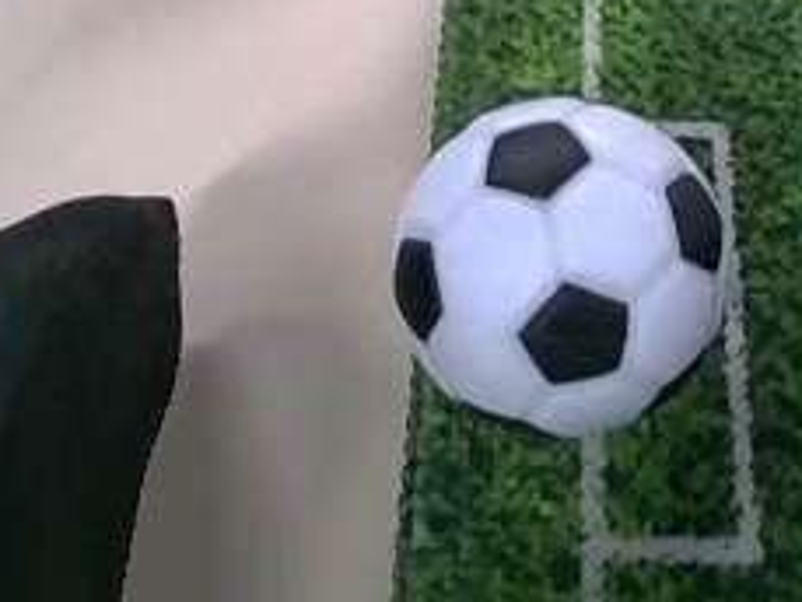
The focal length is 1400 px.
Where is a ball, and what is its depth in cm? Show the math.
Location: (562, 267)
Opposite edges: (560, 99), (560, 435)
Apparent size = 435 - 99 = 336 px
Actual size ≈ 2.2 cm
Distance = focal length · actual size / apparent size = 1400 · 2.2 / 336 = 9.2 cm
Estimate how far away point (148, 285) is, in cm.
9.4
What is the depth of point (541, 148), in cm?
9.0
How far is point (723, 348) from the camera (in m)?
0.105
